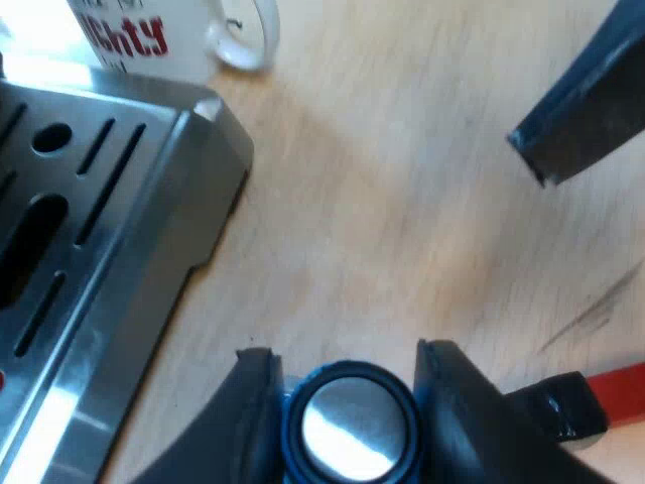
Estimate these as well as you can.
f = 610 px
| the wooden worktop seen at (403, 222) to point (376, 334) dist (metres) | 0.06 |
| camera-to-wooden worktop seen at (403, 222) distance (metres) | 0.31 |
| point (347, 17) distance from viewpoint (metres) | 0.39 |
